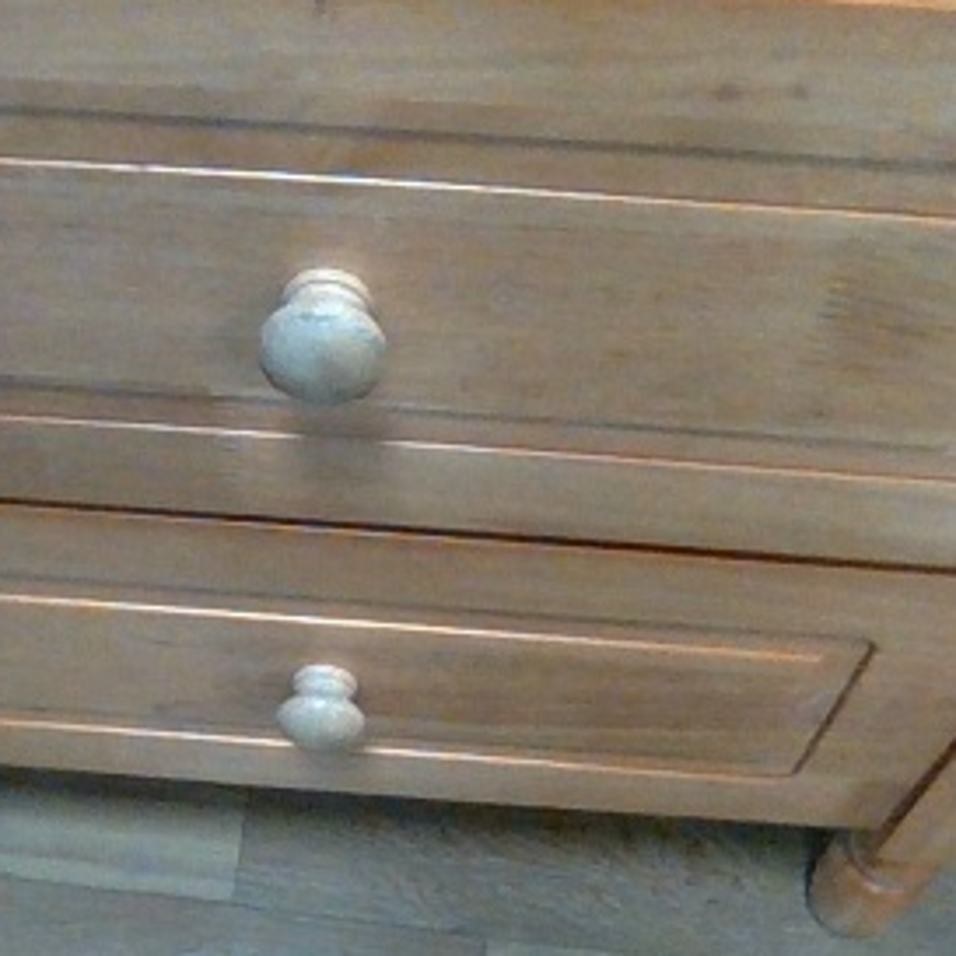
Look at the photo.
> A card covers exactly one half of the image, left or right. Which half must it be if the knob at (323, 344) is showing?
Right
> If you faced the camera, which of your ears, right or left, would be nearer to the knob?
Right
